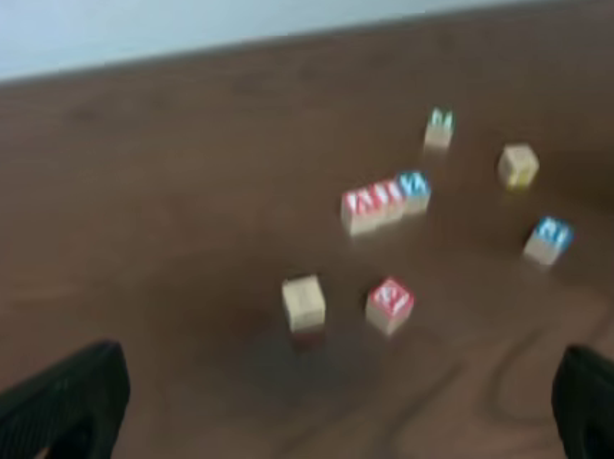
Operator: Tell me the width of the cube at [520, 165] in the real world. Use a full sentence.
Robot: The width of the cube at [520, 165] is 4.2 centimetres.
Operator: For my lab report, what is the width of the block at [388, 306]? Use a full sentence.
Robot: Measured across, the block at [388, 306] comes to 4.1 centimetres.
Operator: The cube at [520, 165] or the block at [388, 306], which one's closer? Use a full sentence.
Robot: Comparing the block at [388, 306] with the cube at [520, 165], the nearer to the camera is the block.
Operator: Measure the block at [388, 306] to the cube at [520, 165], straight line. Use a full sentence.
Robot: The real-world distance between the block at [388, 306] and the cube at [520, 165] is approximately 23.6 centimetres.
